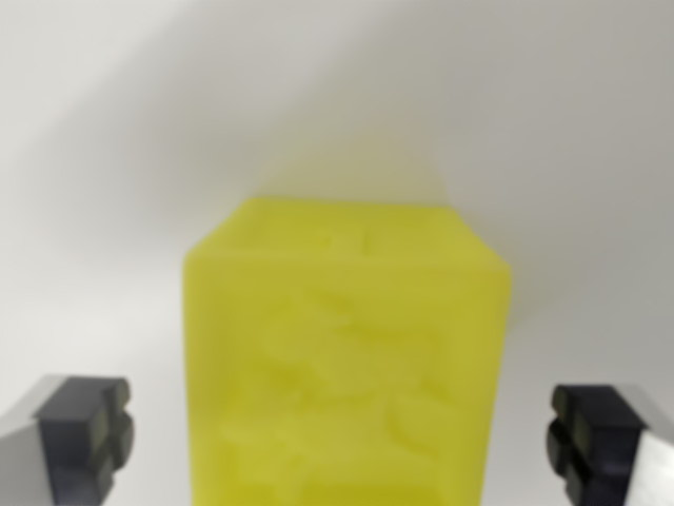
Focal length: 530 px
For this image, determine the depth of the spot at 538,62. (in metres) Return JSON.
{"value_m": 0.127}
For this image, determine the depth of the spot at 115,361. (in metres) Return JSON.
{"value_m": 0.150}
For this image, determine the depth of the spot at 222,458. (in metres) Return JSON.
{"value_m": 0.098}
For this image, determine the depth of the spot at 416,161. (in metres) Return JSON.
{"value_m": 0.134}
For this image, determine the depth of the spot at 377,350. (in metres) Return JSON.
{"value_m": 0.093}
